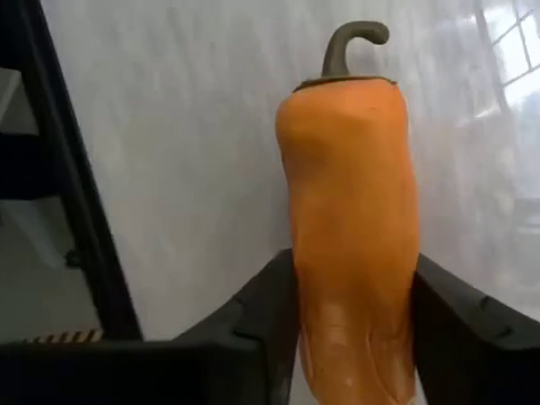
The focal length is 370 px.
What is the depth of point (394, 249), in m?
0.09
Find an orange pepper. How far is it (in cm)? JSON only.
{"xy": [353, 214], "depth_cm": 8.4}
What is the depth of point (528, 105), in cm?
10.9
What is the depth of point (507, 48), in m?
0.11
